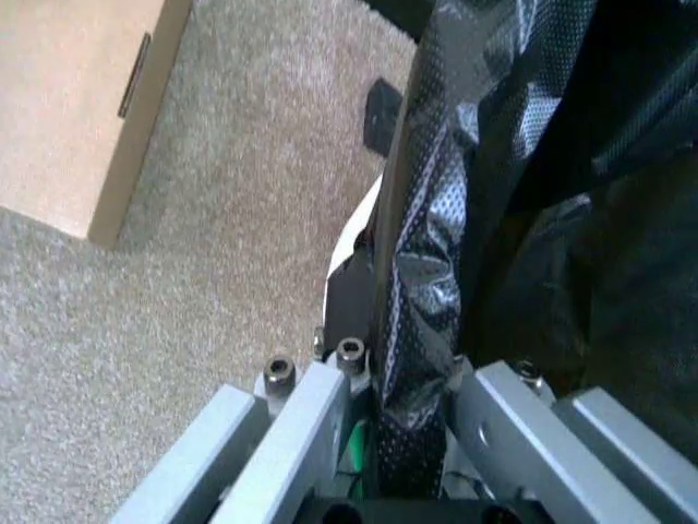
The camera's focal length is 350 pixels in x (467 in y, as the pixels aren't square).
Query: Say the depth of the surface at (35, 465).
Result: 24.3cm
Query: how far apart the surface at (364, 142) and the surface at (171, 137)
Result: 18.3cm
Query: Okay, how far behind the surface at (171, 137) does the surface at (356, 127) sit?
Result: 6.6cm
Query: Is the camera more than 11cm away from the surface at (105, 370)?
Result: Yes
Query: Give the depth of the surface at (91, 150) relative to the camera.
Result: 23.1cm
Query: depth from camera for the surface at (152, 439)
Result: 27.2cm
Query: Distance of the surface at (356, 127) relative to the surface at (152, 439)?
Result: 28.1cm
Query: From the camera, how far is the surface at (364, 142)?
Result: 37.0cm
